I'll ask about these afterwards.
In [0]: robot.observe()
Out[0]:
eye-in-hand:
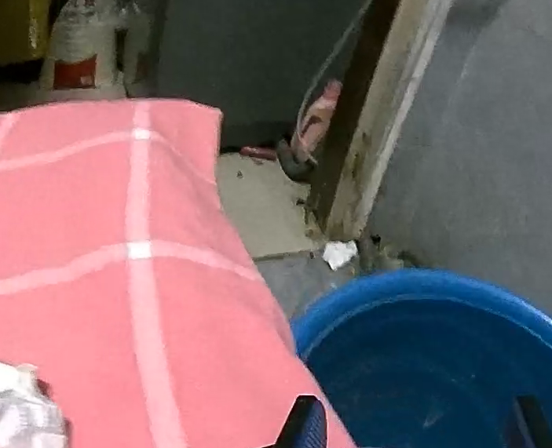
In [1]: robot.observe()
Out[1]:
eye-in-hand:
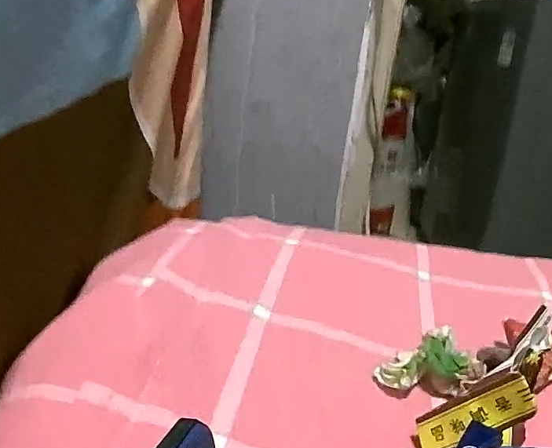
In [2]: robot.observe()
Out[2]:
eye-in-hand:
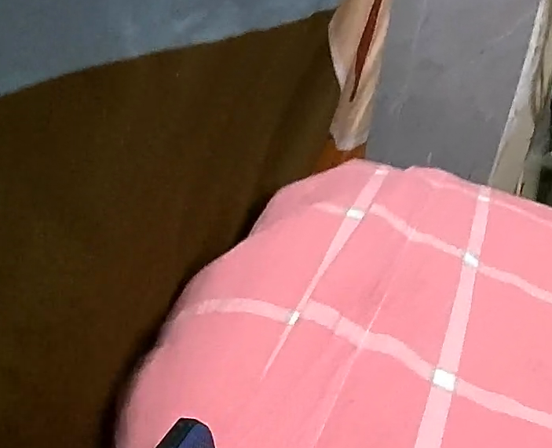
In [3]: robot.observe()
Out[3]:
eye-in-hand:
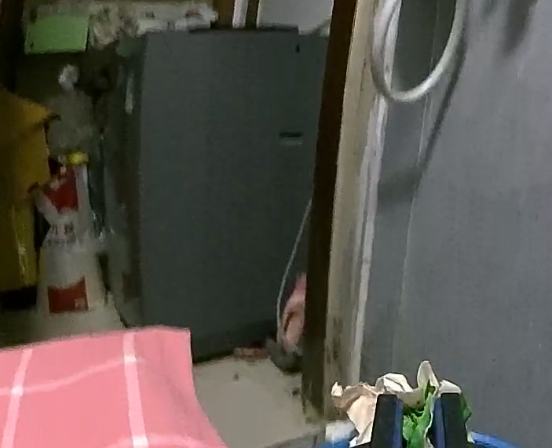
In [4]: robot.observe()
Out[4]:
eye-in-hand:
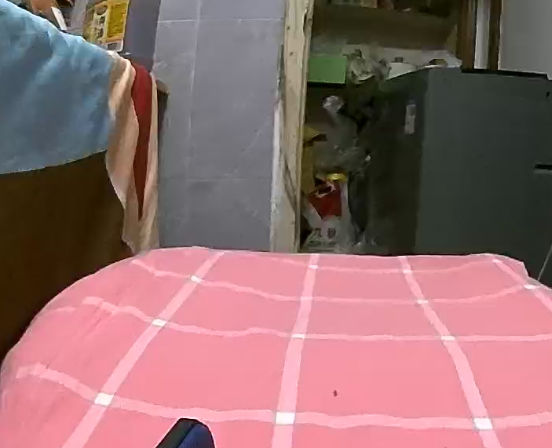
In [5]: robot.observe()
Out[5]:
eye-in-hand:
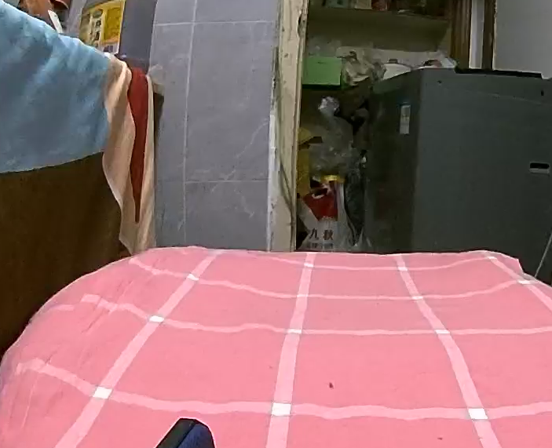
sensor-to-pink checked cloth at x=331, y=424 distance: 225mm
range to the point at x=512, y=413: 221mm
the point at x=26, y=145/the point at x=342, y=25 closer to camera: the point at x=26, y=145
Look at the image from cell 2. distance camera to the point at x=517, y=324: 219mm
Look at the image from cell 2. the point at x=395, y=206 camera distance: 292mm
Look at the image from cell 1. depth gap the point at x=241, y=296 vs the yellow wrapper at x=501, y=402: 127mm
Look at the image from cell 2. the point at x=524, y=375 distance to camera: 187mm
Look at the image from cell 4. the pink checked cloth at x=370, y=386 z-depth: 260mm
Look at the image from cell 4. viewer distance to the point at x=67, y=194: 457mm
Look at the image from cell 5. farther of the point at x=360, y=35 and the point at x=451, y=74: the point at x=360, y=35
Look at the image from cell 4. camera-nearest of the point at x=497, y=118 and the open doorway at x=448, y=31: the point at x=497, y=118
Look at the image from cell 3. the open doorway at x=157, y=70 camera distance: 1018mm
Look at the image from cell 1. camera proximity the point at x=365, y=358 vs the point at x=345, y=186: the point at x=365, y=358
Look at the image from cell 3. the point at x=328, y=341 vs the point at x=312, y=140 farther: the point at x=312, y=140
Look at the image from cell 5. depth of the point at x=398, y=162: 1373mm
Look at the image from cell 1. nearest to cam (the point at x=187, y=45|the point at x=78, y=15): the point at x=78, y=15
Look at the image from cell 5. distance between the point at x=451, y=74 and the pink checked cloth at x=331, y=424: 1178mm
